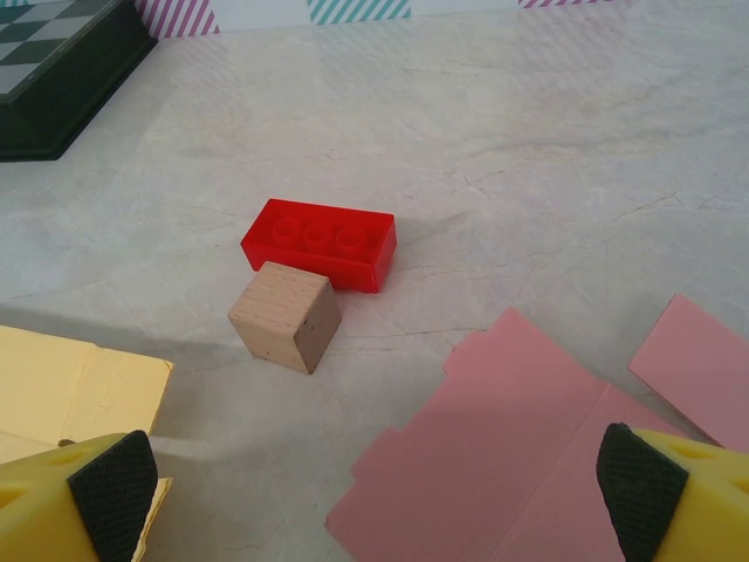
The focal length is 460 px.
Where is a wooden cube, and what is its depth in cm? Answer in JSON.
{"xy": [284, 315], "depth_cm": 17.0}
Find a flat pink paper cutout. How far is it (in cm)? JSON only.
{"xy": [527, 457], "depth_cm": 14.6}
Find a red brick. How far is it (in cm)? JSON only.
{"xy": [318, 241], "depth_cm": 20.0}
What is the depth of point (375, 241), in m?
0.199
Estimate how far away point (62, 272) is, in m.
0.245
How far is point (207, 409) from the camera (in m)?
0.184
